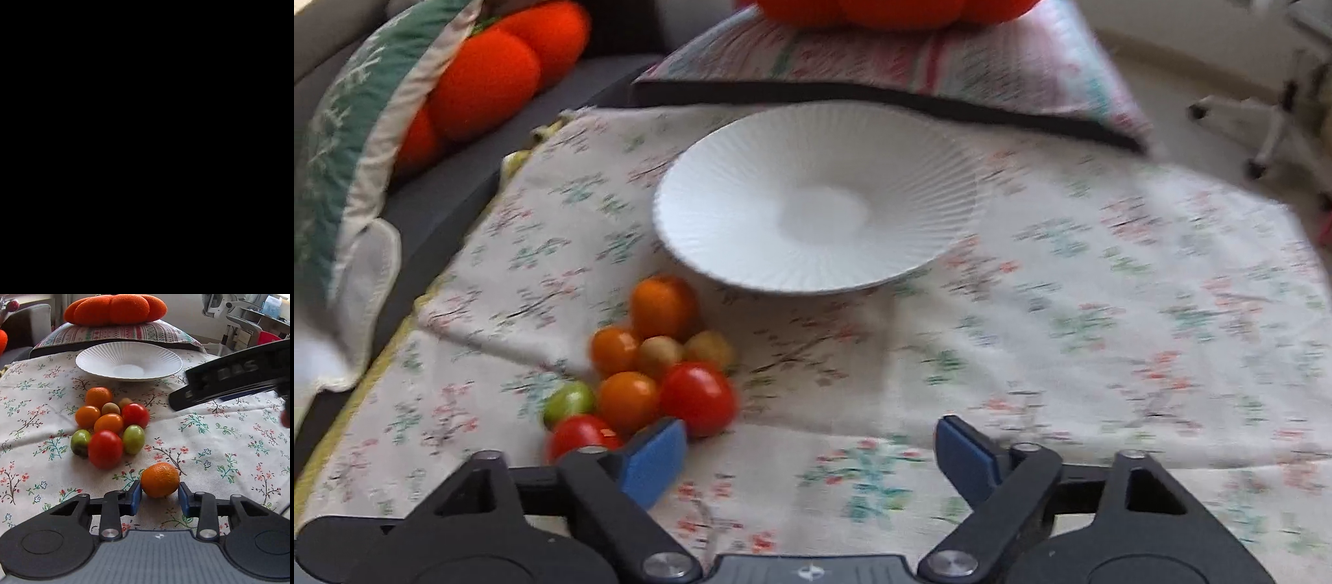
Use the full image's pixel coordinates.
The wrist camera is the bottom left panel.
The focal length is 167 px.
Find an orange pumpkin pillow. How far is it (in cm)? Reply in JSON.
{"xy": [115, 308], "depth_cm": 34.1}
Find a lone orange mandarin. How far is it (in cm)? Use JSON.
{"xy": [160, 479], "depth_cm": 13.5}
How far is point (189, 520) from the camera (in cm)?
15.1
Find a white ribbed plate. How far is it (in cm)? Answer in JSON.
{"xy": [128, 360], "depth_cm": 34.2}
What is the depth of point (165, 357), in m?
0.333
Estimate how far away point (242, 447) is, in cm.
23.1
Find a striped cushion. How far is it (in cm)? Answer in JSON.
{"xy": [119, 334], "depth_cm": 39.3}
